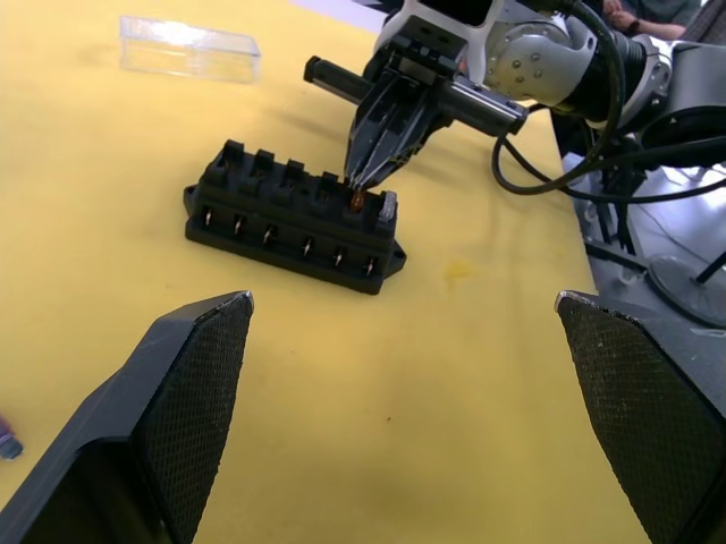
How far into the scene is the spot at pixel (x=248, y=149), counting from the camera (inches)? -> Roughly 10.9 inches.
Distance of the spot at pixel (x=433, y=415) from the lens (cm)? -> About 17.6 centimetres.
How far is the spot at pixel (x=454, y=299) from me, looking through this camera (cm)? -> It's roughly 22.9 centimetres from the lens.
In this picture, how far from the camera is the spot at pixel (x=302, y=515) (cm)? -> 13.8 centimetres, roughly.
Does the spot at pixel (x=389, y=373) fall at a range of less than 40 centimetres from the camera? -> yes
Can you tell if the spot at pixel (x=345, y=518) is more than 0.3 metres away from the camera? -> no
